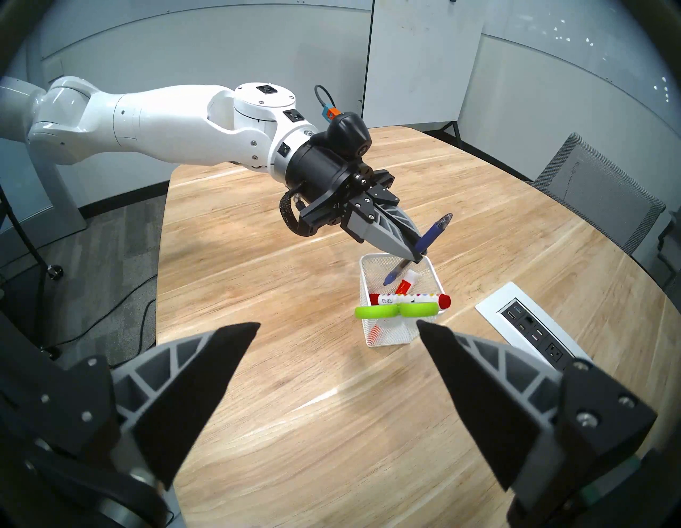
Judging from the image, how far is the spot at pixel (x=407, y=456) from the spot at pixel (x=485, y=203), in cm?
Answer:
Roughly 62.8 centimetres.
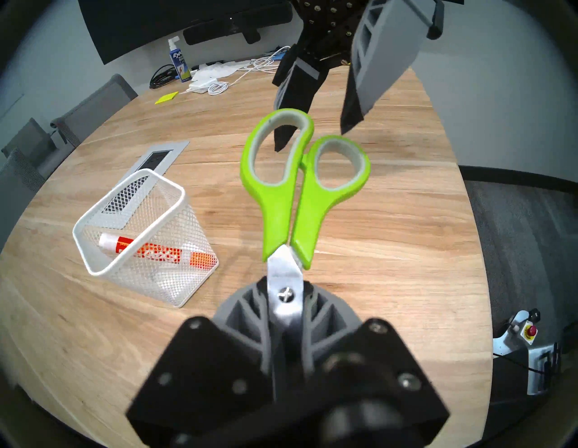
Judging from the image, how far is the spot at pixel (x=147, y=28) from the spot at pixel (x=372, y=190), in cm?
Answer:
Roughly 119.8 centimetres.
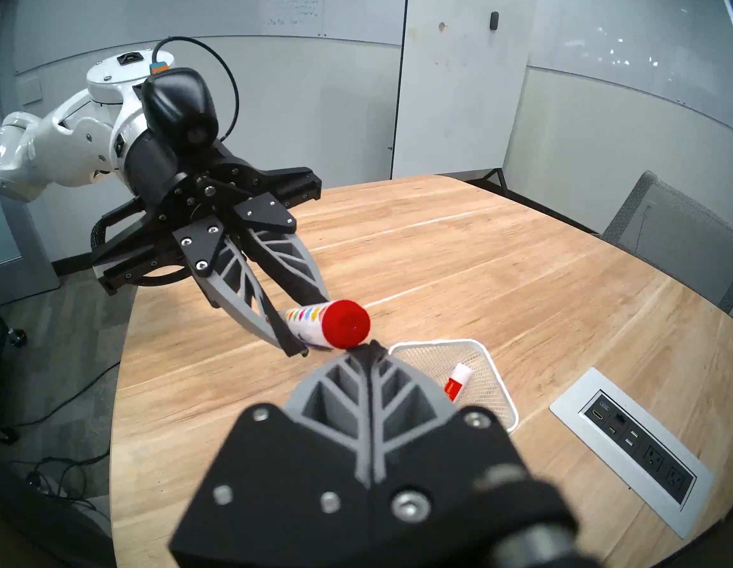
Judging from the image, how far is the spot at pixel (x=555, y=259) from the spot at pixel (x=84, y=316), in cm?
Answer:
Roughly 203.0 centimetres.
